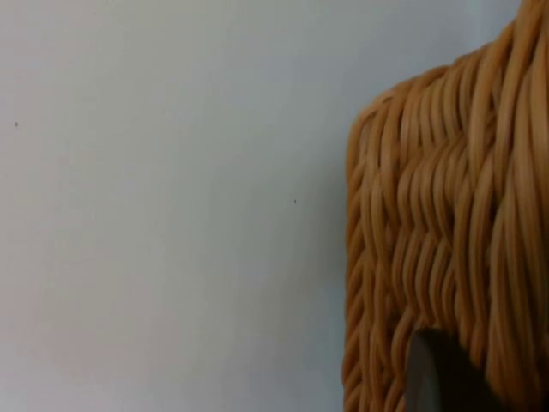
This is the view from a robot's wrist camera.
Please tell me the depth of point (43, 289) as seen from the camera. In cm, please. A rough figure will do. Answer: 19
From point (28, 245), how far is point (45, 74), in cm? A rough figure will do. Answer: 6
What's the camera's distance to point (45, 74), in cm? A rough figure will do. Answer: 18
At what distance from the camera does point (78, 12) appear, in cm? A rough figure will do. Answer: 19
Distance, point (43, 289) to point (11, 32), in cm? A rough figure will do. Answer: 9
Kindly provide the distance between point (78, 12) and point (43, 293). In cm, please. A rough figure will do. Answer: 10
